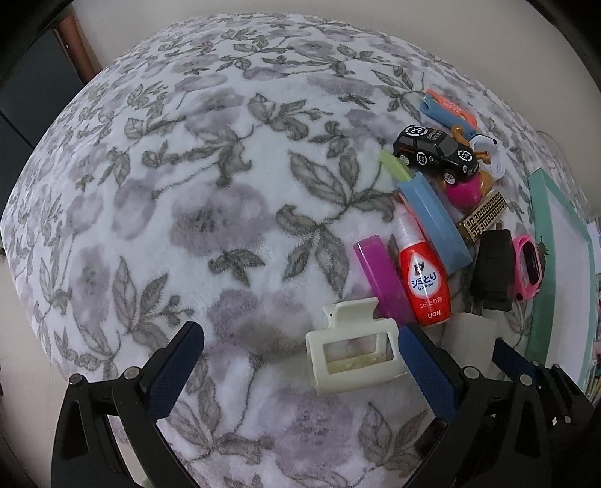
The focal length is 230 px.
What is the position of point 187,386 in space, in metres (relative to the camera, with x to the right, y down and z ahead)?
(-0.073, 0.084, 0.120)

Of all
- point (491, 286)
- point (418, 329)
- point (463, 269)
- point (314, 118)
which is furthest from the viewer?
point (314, 118)

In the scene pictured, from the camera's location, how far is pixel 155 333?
0.419 feet

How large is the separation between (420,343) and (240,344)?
0.100 m

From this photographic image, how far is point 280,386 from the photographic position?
12.4 centimetres

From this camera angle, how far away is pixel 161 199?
15.2 centimetres

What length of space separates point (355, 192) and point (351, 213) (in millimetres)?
18

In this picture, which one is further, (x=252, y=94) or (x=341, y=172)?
(x=252, y=94)

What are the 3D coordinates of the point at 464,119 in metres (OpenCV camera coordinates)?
(0.186, -0.155, 0.174)

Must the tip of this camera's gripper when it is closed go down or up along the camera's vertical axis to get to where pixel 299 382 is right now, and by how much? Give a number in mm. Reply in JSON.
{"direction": "down", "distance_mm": 41}

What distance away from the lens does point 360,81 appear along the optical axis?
0.656 ft

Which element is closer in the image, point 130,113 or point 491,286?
point 491,286

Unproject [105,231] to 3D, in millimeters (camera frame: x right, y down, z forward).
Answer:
(-166, -23, 144)

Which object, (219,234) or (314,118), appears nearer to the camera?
(219,234)

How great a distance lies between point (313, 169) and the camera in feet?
0.533

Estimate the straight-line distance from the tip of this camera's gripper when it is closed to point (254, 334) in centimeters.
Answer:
2.9

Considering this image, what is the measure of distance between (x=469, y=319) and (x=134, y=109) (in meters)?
0.391

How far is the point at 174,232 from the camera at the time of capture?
146 millimetres

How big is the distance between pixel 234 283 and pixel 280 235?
42 millimetres

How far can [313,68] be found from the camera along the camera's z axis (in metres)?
0.204

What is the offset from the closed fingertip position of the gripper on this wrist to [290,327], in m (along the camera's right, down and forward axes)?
(-0.005, 0.007, 0.003)

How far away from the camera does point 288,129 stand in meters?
0.173

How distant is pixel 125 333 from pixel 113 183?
138mm

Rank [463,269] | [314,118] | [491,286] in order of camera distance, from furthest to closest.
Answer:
1. [314,118]
2. [463,269]
3. [491,286]

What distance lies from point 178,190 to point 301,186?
94mm

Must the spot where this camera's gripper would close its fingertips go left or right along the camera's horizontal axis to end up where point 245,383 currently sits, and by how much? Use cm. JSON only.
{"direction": "left", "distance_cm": 3.3}

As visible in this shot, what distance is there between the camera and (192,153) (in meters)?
0.164
